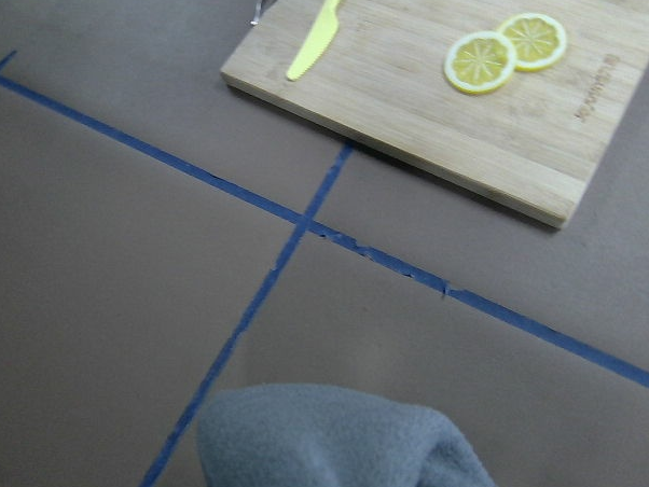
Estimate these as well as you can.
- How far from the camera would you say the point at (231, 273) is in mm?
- 407 mm, roughly.
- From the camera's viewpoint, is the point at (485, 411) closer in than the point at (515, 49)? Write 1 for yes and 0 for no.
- 1
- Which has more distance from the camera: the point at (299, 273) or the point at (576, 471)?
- Probably the point at (299, 273).
